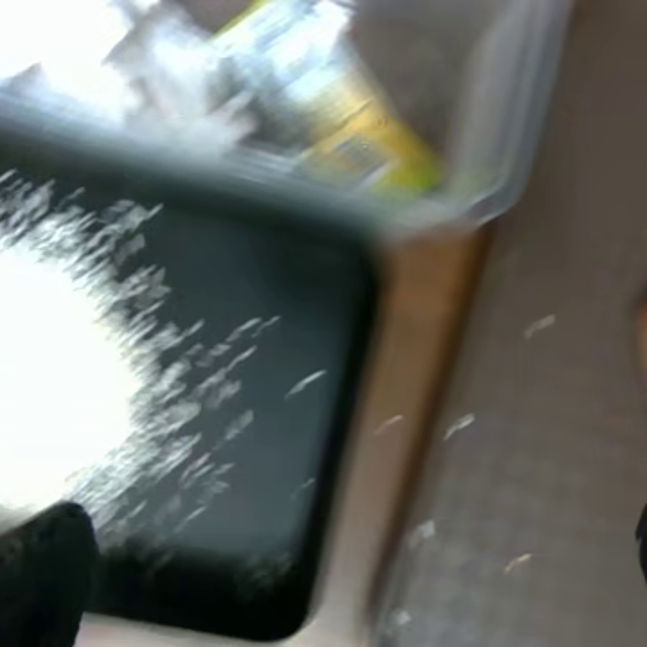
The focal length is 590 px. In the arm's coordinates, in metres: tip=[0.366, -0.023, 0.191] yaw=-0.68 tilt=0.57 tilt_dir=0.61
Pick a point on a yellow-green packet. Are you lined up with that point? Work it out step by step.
Yellow-green packet: at (360, 126)
Spot straight below the gripper: (292, 426)
Gap right in the image: about 0.029 m
Gap up in the image: about 0.147 m
Image right, in the arm's axes = (cos(yaw), sin(yaw)) = (cos(-0.68), sin(-0.68)) = (0.778, -0.629)
Image up, in the arm's axes = (-sin(yaw), cos(yaw)) = (0.629, 0.778)
Move = gap right * image right + gap up * image up = 0.029 * (0.778, -0.629) + 0.147 * (0.629, 0.778) = (0.115, 0.096) m
Target = tip + move = (0.366, -0.023) + (0.115, 0.096) = (0.481, 0.073) m
Distance to move = sqrt(0.115^2 + 0.096^2) = 0.150 m
Lined up (within 0.02 m)? 0.150 >= 0.02, so no
